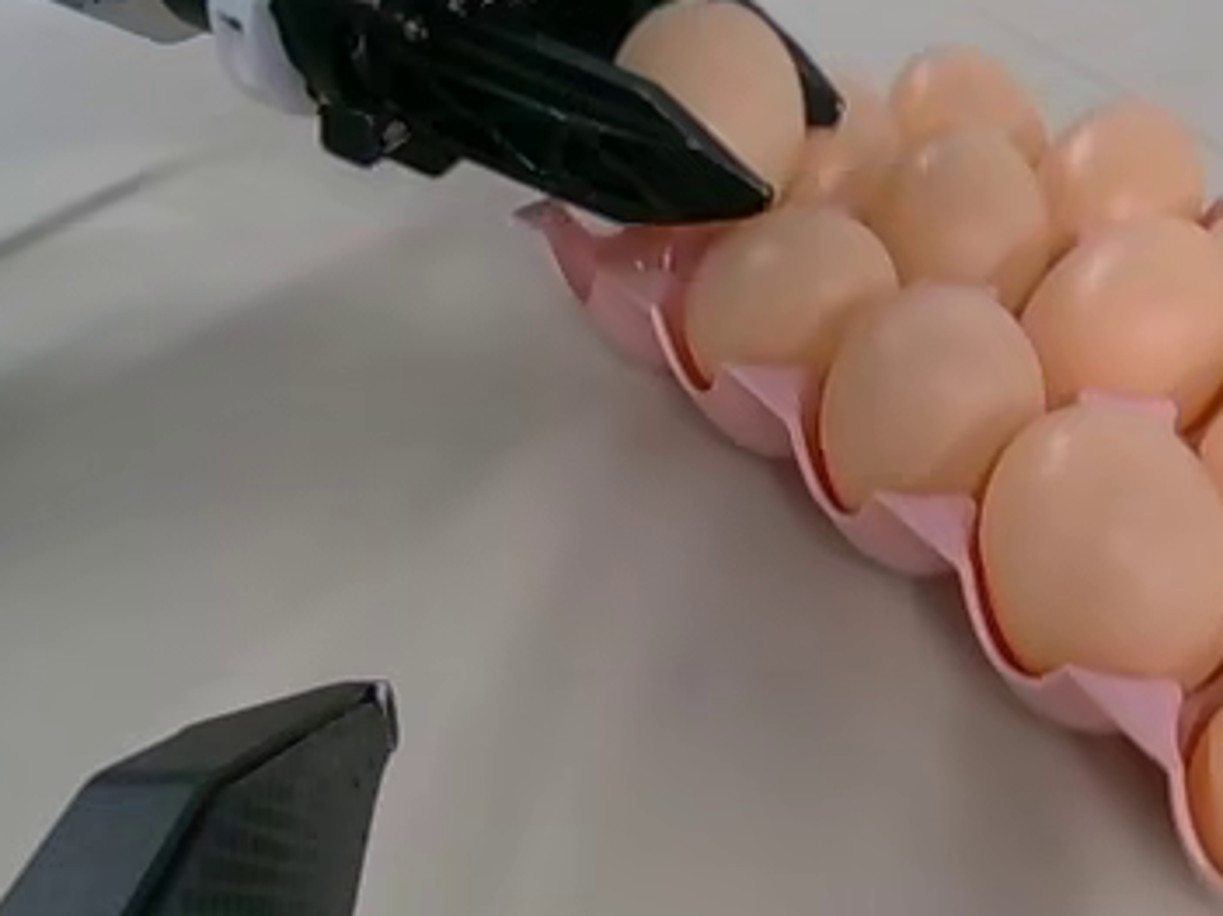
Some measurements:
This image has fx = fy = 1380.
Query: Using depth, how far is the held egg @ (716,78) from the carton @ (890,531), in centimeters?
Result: 9.6
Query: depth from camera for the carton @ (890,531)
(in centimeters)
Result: 24.1
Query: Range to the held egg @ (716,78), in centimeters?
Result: 26.1
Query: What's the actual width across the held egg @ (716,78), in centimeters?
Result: 3.7
